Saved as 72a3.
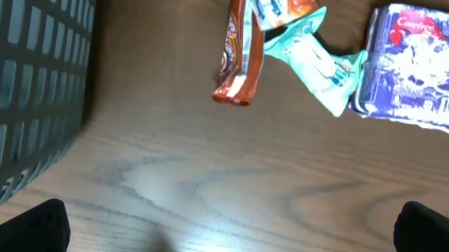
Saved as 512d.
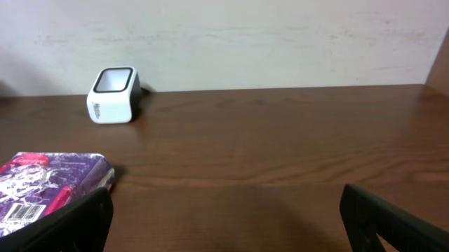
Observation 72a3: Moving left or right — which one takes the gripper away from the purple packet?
Left

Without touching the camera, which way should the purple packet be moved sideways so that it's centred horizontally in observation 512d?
Right

